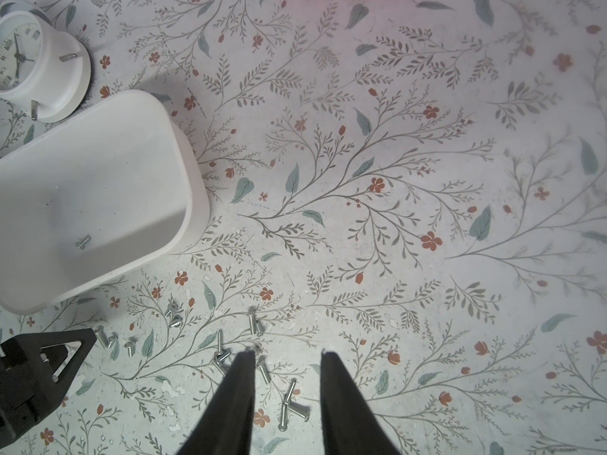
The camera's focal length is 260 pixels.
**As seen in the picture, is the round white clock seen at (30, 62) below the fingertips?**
no

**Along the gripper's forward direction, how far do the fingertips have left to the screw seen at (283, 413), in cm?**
9.5

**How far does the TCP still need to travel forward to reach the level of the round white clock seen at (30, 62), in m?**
0.289

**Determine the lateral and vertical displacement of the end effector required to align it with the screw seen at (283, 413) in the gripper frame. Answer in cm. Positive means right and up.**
[-0.4, -20.1]

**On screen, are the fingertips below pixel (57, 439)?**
no

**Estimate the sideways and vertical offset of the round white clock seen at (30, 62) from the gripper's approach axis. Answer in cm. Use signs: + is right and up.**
[-31.2, 11.2]

